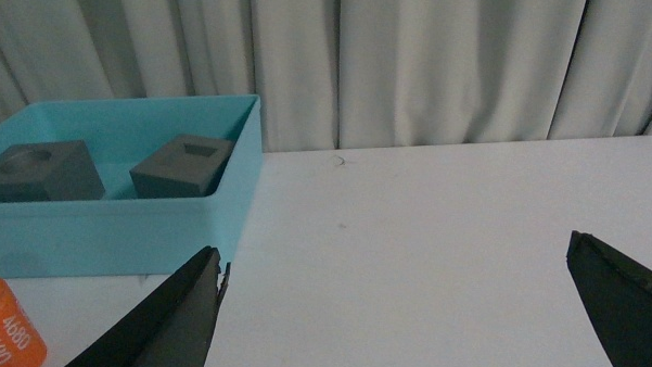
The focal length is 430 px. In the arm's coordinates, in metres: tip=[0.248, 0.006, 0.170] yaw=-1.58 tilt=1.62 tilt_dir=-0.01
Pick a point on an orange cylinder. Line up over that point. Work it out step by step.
Orange cylinder: pixel (20, 347)
Where the gripper would land: below the picture
Error right in the picture ~ -0.273 m
Error up in the picture ~ 0.151 m
Picture right, in the arm's axes = (cos(yaw), sin(yaw)) = (cos(-1.58), sin(-1.58)) = (-0.009, -1.000)
Picture up, in the arm's axes = (-sin(yaw), cos(yaw)) = (1.000, -0.009)
Move = error right * picture right + error up * picture up = -0.273 * (-0.009, -1.000) + 0.151 * (1.000, -0.009) = (0.153, 0.272) m
Target = tip + move = (0.248, 0.006) + (0.153, 0.272) = (0.401, 0.278) m
Distance to move = sqrt(0.153**2 + 0.272**2) = 0.312 m
Lined up already (within 0.02 m)? 0.312 >= 0.02, so no
